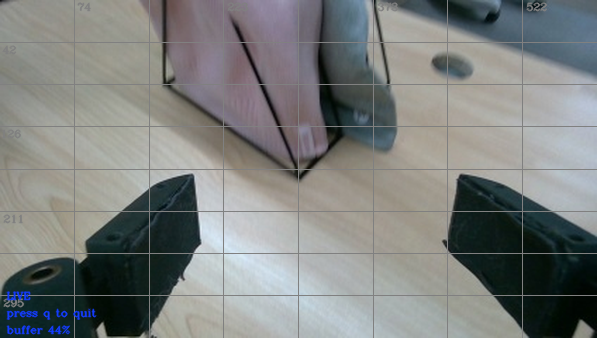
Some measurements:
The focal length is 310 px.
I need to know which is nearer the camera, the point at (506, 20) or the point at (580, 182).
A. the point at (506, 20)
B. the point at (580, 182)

B

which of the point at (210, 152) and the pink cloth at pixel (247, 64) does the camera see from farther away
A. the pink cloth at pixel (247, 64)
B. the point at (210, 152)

B

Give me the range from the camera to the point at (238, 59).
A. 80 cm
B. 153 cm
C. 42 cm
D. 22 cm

D

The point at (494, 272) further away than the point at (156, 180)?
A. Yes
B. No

B

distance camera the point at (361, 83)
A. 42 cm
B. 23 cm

B

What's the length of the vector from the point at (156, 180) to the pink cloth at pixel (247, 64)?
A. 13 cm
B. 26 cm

A

